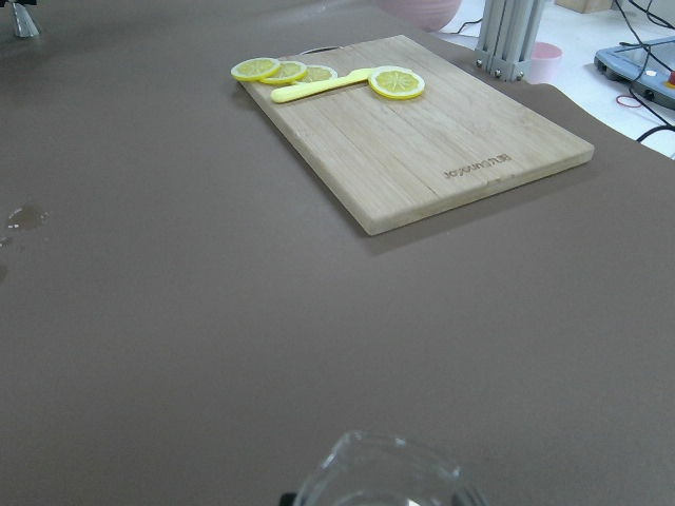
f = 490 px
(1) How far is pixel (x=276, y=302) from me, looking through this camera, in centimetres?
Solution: around 33.1 centimetres
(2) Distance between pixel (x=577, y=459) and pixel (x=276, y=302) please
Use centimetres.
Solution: around 19.7 centimetres
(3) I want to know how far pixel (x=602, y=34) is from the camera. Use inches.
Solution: around 40.3 inches
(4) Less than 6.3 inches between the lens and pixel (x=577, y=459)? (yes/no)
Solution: no
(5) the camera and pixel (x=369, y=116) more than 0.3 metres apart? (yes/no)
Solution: yes
